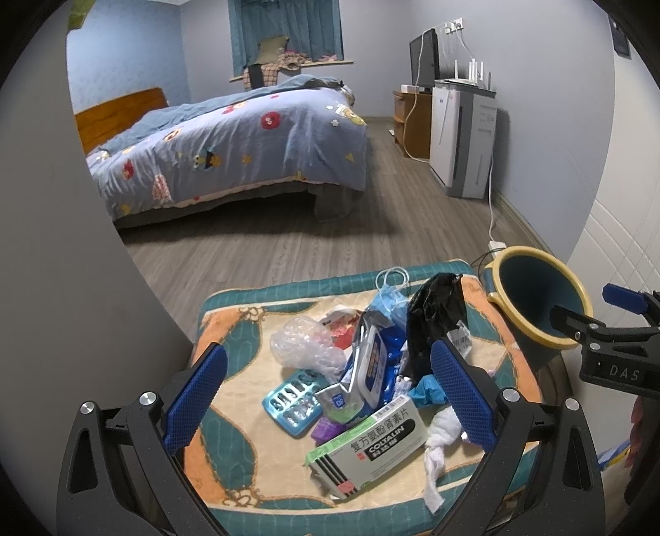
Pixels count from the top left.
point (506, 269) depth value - 44.9 cm
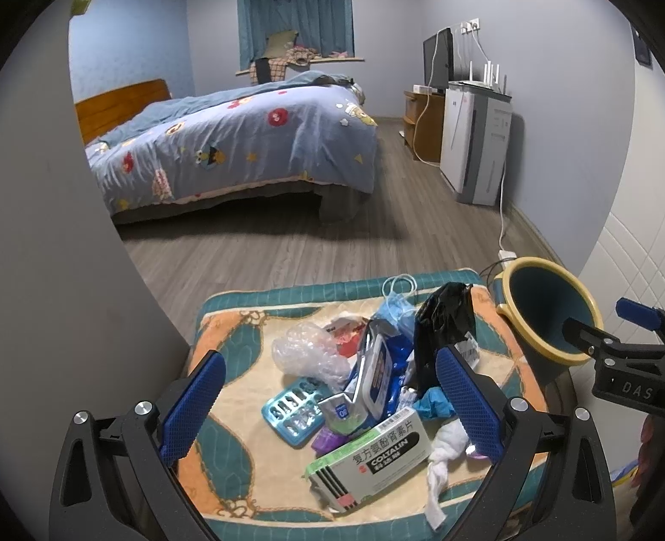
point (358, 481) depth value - 20.1 cm
